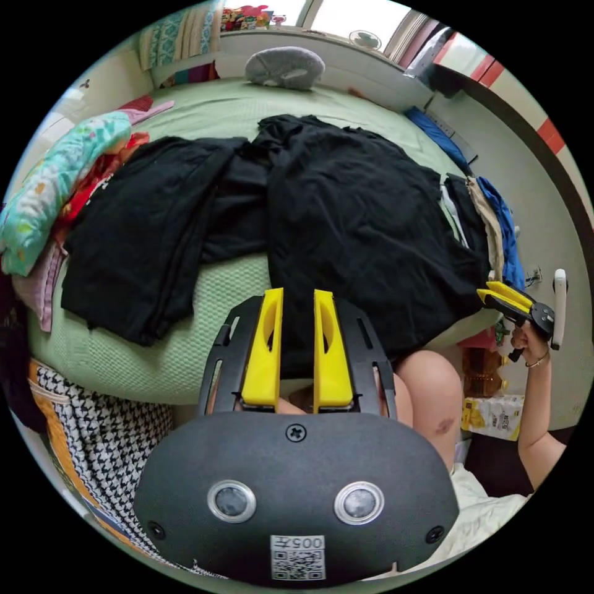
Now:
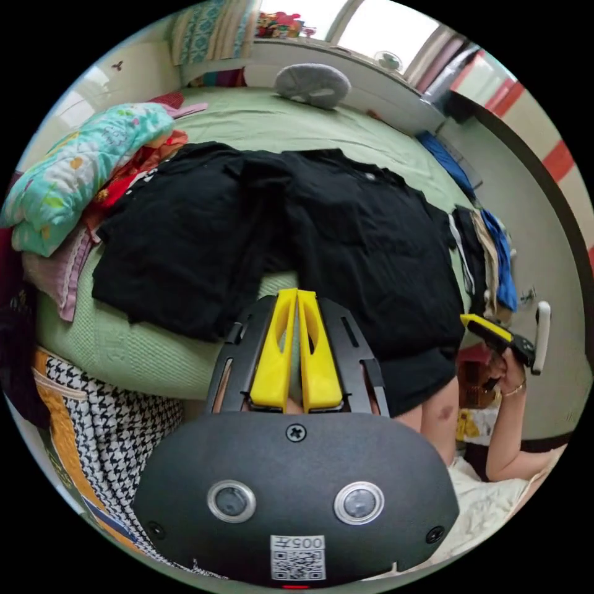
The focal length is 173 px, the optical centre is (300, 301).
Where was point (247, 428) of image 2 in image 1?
on the gripper
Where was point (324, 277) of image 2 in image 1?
[272, 262]
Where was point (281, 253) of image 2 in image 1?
[220, 240]
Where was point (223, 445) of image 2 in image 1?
on the gripper
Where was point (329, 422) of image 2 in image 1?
on the gripper
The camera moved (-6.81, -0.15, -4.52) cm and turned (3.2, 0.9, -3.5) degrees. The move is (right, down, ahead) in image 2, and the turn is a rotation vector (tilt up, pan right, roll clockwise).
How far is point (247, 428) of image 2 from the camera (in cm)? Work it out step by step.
Match in image 1: it moves with the camera, so can't triangulate
Depth by eye ≈ 4.6 cm
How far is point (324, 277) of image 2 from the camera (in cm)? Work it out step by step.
Match in image 1: (272, 262)
Lens distortion: small
Without the rotation = (272, 262) rotated by (-3.2, -0.9, 3.5) degrees = (272, 270)
Disparity in x = 272 - 324 = -52 px
Pixels from centre = 272 - 300 = -28 px
Depth = (focal length · move right - pixels from centre · move ahead) / disparity = (173 · (-6.81) - (-28) · (-4.52)) / (-52) = (-1178.13 - 126.56) / (-52) = -1304.69 / (-52) = 25.1 cm
